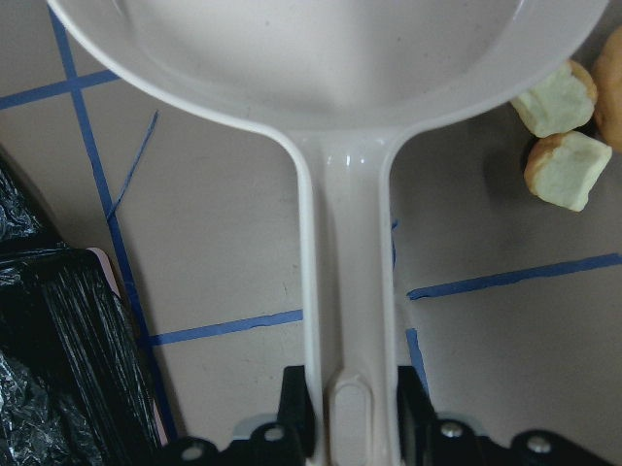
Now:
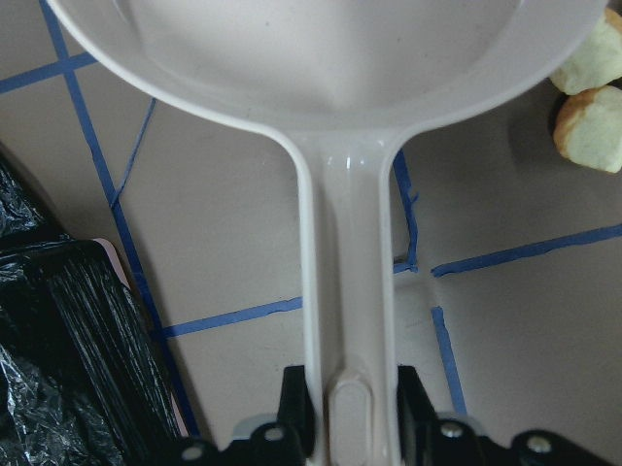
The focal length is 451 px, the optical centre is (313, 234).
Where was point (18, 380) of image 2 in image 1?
[9, 378]
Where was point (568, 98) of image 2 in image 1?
[538, 140]
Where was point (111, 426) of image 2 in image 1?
[93, 427]
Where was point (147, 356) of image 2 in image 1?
[132, 363]
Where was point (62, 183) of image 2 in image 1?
[62, 193]
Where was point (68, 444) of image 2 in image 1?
[51, 442]
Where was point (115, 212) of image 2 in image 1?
[110, 223]
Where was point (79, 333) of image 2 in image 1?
[68, 337]
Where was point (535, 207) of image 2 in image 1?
[506, 239]
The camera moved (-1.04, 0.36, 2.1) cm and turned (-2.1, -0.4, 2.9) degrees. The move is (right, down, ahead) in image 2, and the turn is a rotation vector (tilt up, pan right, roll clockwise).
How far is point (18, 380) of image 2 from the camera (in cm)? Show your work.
Match in image 1: (9, 378)
Lens distortion: small
With the camera's turn undone = (9, 378) rotated by (2.1, 0.4, -2.9) degrees = (24, 374)
Disparity in x = 24 - 18 = 6 px, too small to triangulate
Depth ≈ 25.4 cm
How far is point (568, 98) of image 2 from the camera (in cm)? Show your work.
Match in image 1: (538, 140)
Lens distortion: small
With the camera's turn undone = (538, 140) rotated by (2.1, 0.4, -2.9) degrees = (538, 111)
Disparity in x = 538 - 568 = -30 px
Pixels from centre = 538 - 313 = 225 px
Depth = (focal length * move right - pixels from centre * move ahead) / disparity = (451 * (-1.04) - 225 * 2.1) / (-30) = (-469.04 - 472.5) / (-30) = -941.54 / (-30) = 31.4 cm
